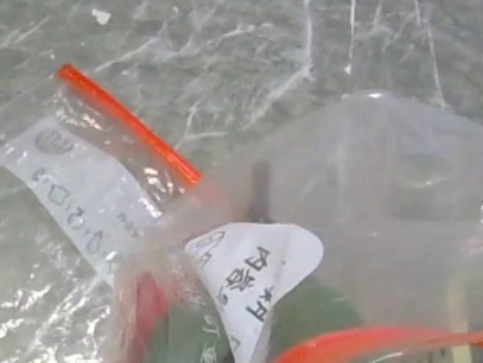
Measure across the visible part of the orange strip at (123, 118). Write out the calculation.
Real size: about 11.1 cm
Endpoints: (63, 67), (197, 181)
Size in the image = sqrt((197 - 63)^2 + (181 - 67)^2) = 176 px
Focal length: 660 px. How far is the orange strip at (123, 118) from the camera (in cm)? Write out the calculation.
Depth = focal length * real size / size in the image = 660 * 11.1 / 176 = 41.6 cm
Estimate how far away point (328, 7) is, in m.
0.513
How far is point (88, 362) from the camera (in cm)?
35.3
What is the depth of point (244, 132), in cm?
44.3
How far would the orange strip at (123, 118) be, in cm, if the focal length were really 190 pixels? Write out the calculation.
Depth = focal length * real size / size in the image = 190 * 11.1 / 176 = 12.0 cm
